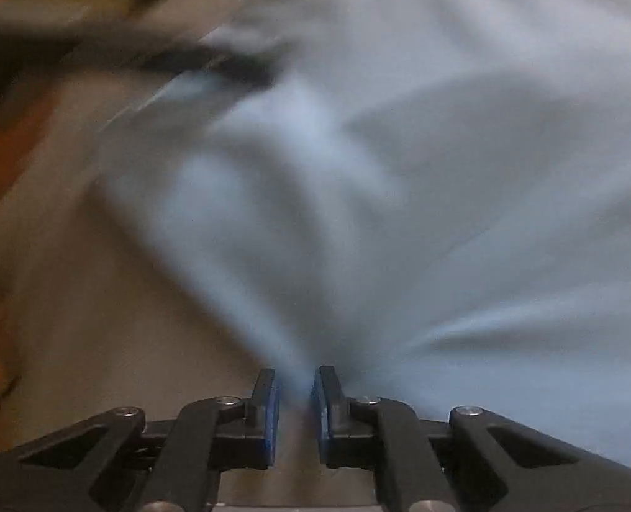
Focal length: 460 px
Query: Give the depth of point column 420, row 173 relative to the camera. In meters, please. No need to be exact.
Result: Roughly 0.18m
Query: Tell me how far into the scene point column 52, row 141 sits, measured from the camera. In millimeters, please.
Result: Roughly 312mm
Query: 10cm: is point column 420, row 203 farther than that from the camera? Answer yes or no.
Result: Yes
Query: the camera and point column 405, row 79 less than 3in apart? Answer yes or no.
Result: No
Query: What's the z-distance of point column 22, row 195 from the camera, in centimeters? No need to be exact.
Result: Roughly 30cm
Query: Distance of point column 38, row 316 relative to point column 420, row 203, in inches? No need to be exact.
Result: Roughly 9in
